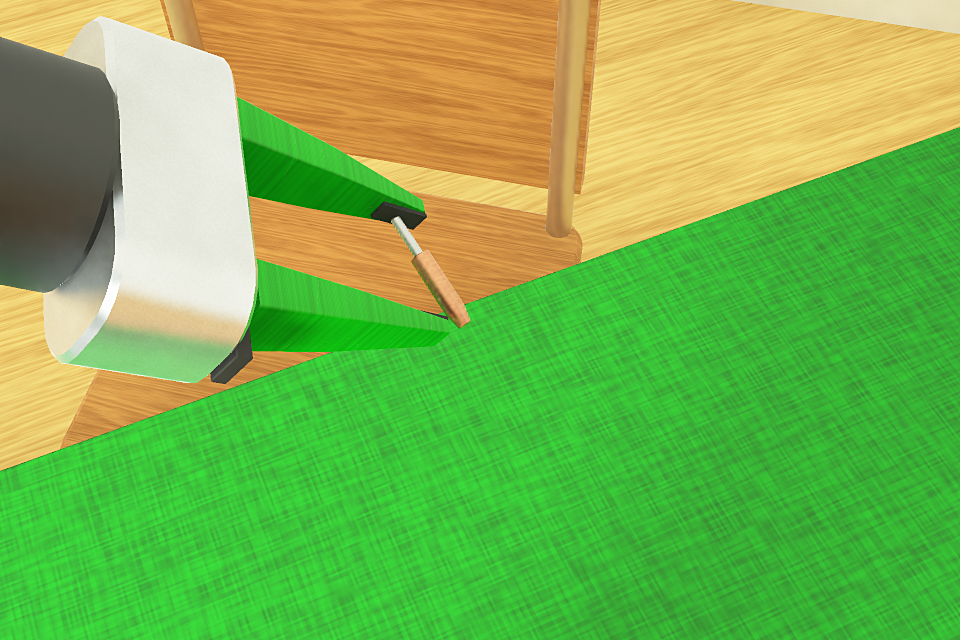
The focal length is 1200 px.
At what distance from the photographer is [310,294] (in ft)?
1.31

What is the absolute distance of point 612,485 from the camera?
0.65 meters

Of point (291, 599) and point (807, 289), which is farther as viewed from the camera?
point (807, 289)

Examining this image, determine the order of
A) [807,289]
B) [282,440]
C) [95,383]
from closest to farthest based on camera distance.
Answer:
1. [282,440]
2. [807,289]
3. [95,383]

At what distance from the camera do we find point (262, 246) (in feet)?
4.18

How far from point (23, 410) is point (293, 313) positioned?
4.711 ft

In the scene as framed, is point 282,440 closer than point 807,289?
Yes

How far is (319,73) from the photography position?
1183mm

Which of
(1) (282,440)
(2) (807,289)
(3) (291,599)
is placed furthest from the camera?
(2) (807,289)

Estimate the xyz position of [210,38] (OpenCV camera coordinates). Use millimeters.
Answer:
(-264, -276, 1179)

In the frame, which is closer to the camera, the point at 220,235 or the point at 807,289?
the point at 220,235

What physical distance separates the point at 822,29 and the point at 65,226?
78.89 inches

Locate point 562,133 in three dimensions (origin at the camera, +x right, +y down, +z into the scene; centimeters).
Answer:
(7.9, -17.9, 115.2)

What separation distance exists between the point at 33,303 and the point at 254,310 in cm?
154.4

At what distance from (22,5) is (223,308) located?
206.7cm

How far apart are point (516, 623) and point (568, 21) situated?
601mm

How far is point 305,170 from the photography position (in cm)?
43.6

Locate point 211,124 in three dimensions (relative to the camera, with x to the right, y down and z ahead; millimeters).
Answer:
(-87, -63, 389)

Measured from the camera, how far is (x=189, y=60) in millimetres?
397

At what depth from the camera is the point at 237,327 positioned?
0.37 meters

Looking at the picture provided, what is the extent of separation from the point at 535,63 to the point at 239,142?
746 millimetres

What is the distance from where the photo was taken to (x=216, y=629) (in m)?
0.61

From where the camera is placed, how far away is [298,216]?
51.15 inches
